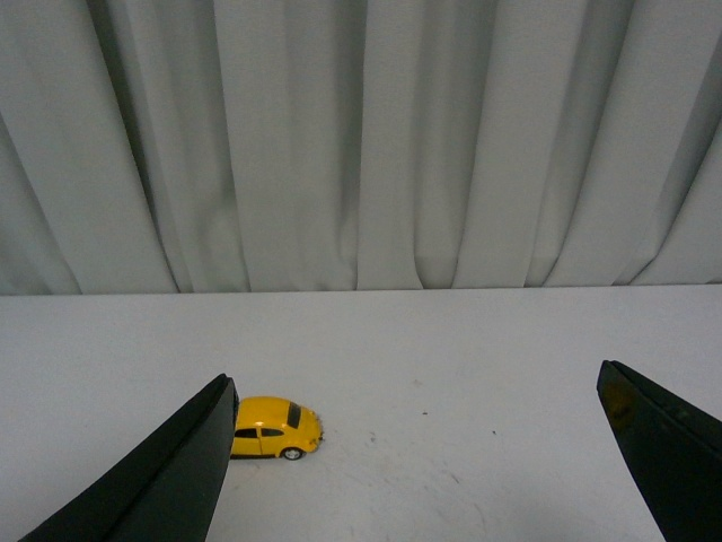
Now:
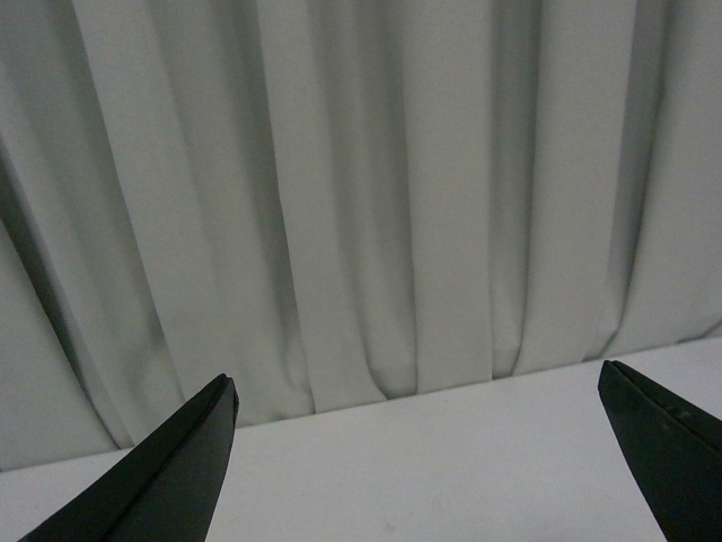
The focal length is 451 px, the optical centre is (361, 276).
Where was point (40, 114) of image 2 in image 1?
out of view
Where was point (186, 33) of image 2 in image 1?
out of view
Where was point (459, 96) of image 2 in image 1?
out of view
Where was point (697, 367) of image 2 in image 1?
out of view
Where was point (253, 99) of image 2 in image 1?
out of view
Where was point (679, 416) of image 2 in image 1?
on the gripper
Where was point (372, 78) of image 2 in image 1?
out of view
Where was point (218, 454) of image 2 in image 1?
on the gripper
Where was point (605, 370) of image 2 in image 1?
on the gripper
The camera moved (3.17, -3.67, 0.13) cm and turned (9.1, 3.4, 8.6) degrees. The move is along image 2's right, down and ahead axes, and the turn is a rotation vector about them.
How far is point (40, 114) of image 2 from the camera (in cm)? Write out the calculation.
Same point in image 1: out of view, so can't triangulate
Depth: about 36.7 cm
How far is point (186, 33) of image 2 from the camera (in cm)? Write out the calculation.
Same point in image 1: out of view, so can't triangulate
Depth: about 36.2 cm
